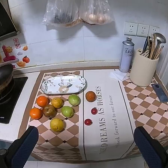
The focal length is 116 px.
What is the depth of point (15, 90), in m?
0.701
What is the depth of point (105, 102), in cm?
60.4
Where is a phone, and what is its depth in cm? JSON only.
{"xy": [159, 92], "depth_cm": 62.1}
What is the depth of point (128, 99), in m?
0.607
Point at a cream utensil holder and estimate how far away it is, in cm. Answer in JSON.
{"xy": [143, 72], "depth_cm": 59.7}
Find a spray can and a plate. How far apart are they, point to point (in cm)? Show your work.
Spray can: at (126, 55), depth ≈ 67.4 cm
Plate: at (64, 85), depth ≈ 70.1 cm
Gap across the image ≈ 43.3 cm
Depth gap = 70.1 - 67.4 = 2.7 cm
Distance = √(gap across the image² + depth gap²) = √(43.3² + 2.7²) = 43.4 cm
